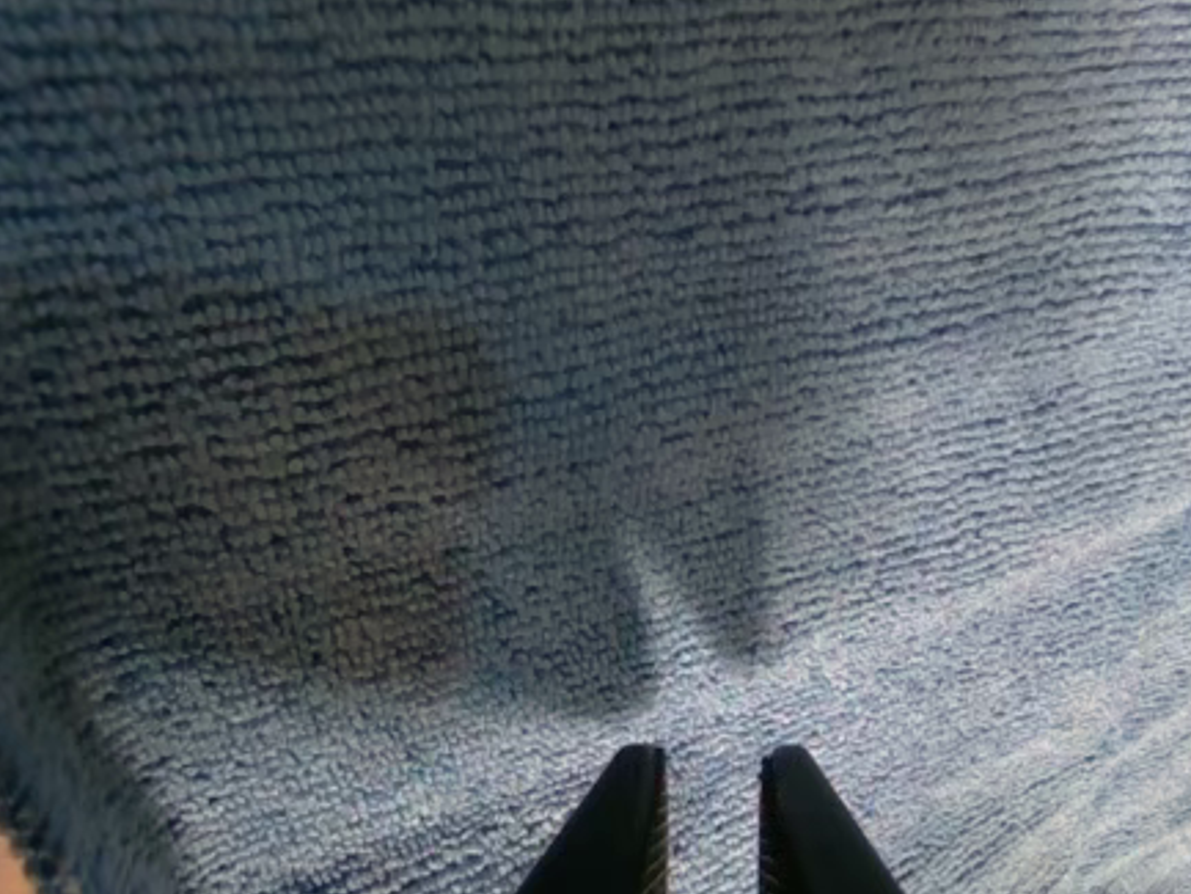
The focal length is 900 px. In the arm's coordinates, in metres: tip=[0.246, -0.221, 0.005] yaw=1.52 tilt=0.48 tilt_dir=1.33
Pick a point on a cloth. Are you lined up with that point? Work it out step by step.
Cloth: at (523, 372)
Going straight down, the gripper lands at: (656, 725)
Offset right in the picture ≈ -0.010 m
Offset up in the picture ≈ 0.046 m
Picture right, in the arm's axes = (cos(yaw), sin(yaw)) = (cos(1.52), sin(1.52)) = (0.051, 0.999)
Picture up, in the arm's axes = (-sin(yaw), cos(yaw)) = (-0.999, 0.051)
Move = offset right · picture right + offset up · picture up = -0.010 · (0.051, 0.999) + 0.046 · (-0.999, 0.051) = (-0.046, -0.008) m
Target = tip + move = (0.246, -0.221) + (-0.046, -0.008) = (0.200, -0.229) m
Length of the move = √((-0.046)² + (-0.008)²) = 0.047 m
Lined up (within 0.02 m)? 0.047 ≥ 0.02, so no
